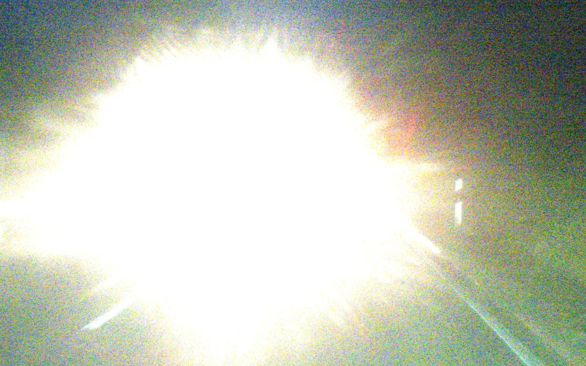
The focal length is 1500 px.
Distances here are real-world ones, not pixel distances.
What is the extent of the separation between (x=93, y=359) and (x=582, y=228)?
11906 mm

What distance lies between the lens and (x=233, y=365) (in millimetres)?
10605

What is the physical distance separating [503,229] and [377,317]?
14.0 m

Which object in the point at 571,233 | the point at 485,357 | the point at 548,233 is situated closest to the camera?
the point at 485,357

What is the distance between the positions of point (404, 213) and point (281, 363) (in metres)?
23.0

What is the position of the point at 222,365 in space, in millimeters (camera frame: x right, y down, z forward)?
(-496, 1283, 10612)

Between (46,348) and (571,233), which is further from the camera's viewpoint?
(571,233)

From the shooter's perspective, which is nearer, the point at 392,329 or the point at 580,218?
the point at 392,329

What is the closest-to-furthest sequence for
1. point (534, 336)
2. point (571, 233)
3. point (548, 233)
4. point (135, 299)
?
1. point (534, 336)
2. point (135, 299)
3. point (571, 233)
4. point (548, 233)

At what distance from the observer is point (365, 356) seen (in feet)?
37.6

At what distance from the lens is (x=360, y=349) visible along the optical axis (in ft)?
38.5

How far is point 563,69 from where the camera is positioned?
40.6 meters

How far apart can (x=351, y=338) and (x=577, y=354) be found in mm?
2123

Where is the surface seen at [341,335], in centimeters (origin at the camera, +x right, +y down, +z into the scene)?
(41, 126, 1253)

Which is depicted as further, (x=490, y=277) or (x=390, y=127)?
(x=390, y=127)

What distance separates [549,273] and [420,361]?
676 centimetres

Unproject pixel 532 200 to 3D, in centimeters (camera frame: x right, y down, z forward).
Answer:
(473, 34, 2960)

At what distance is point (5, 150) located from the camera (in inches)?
1172

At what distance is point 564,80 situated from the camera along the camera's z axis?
137 feet

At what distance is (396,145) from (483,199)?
19.0ft

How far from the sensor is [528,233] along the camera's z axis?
81.4 ft

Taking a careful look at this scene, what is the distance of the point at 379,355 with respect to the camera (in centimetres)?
1157

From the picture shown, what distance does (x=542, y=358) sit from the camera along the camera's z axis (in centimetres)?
1147
